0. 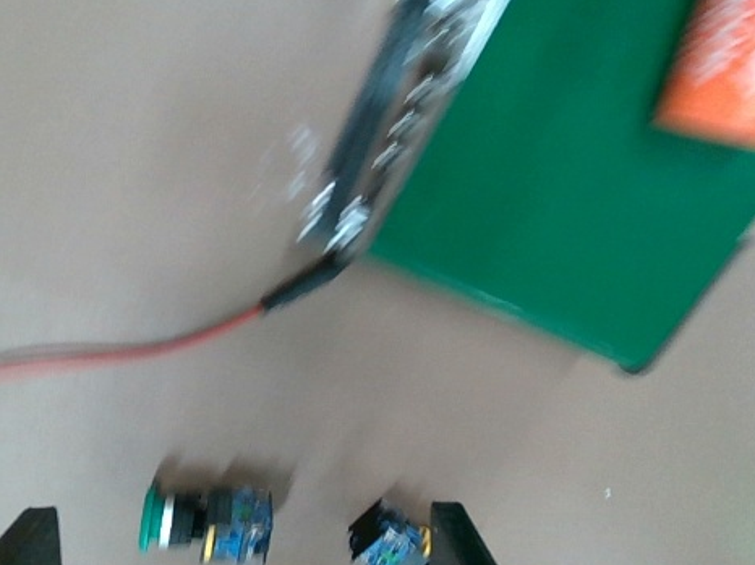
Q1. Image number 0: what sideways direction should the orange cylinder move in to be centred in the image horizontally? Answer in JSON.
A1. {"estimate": "left"}

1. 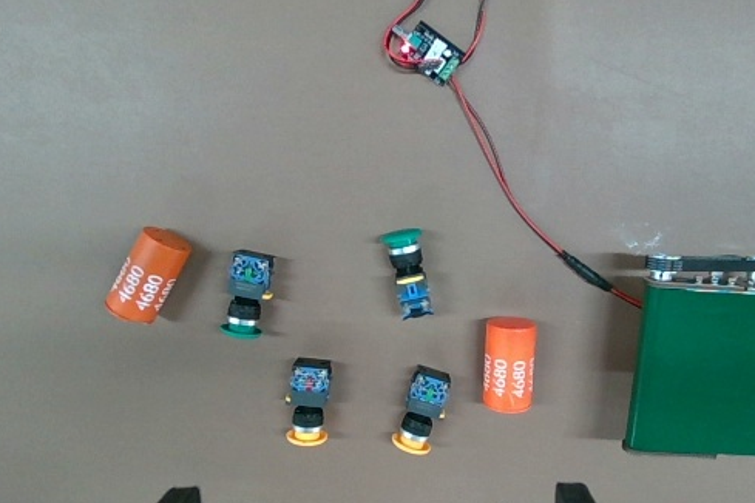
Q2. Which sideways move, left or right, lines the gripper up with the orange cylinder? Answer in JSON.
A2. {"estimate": "left"}

